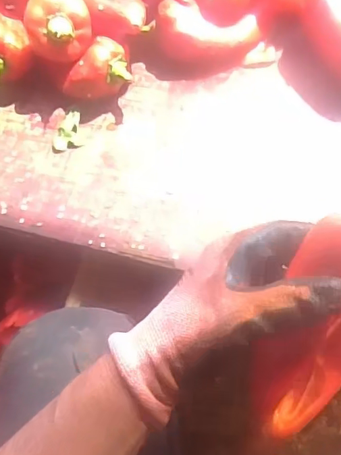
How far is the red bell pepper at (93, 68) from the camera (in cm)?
53.3
